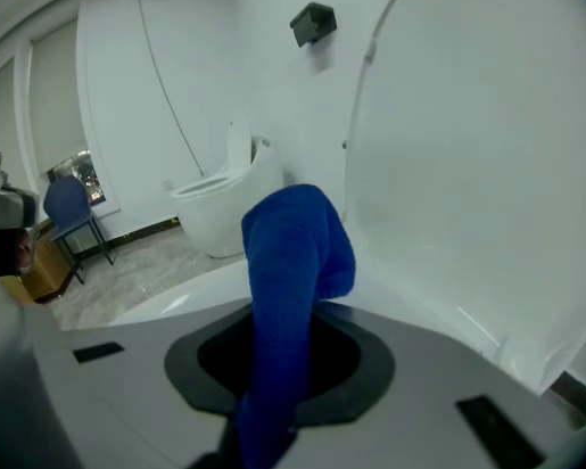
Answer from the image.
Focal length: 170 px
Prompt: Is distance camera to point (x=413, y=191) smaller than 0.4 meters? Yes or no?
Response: Yes.

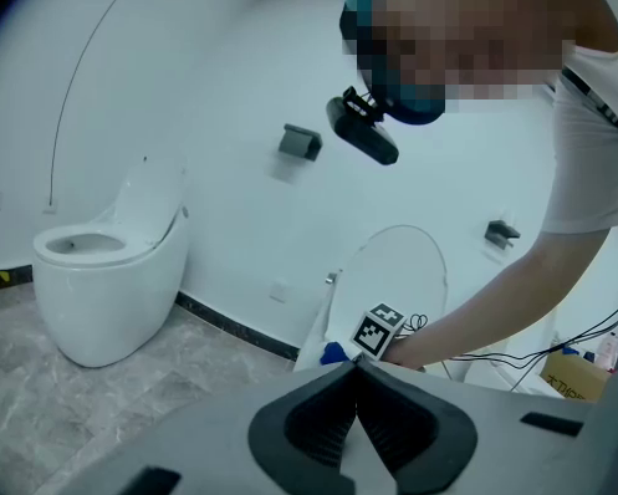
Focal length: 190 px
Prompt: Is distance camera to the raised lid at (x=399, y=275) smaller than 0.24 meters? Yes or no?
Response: No.

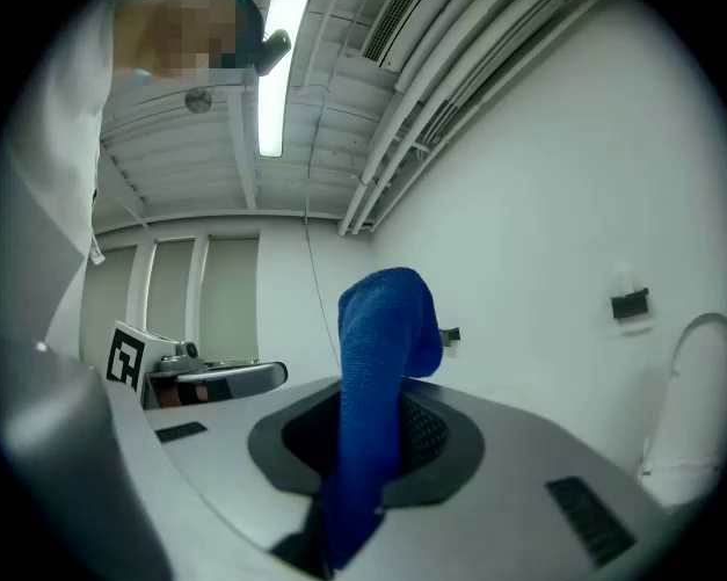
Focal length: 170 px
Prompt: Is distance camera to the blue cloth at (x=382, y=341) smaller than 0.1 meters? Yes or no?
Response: Yes.

